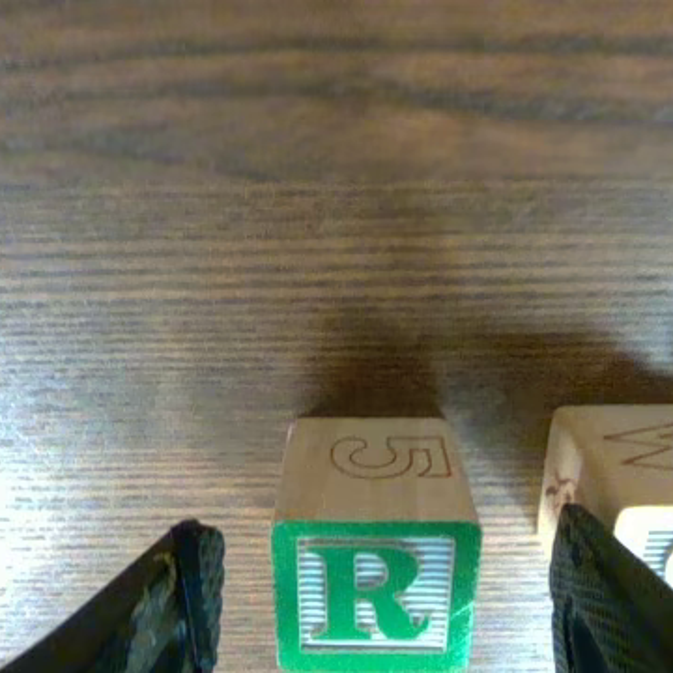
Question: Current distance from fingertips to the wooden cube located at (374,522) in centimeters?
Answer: 1.2 cm.

